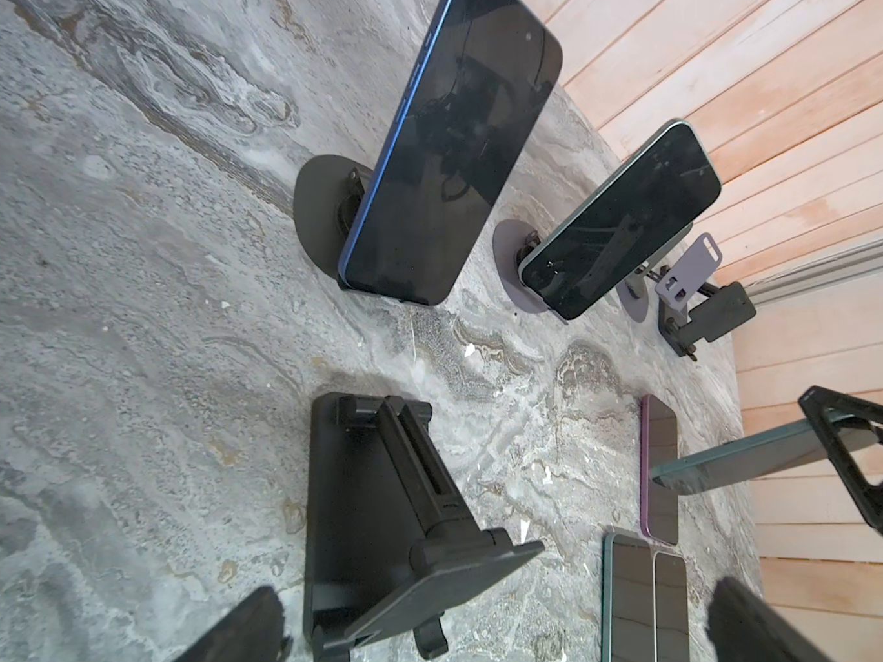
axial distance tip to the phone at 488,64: 16.5 cm.
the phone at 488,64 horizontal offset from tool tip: Left: 0.4 cm.
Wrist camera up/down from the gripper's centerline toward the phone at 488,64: Up.
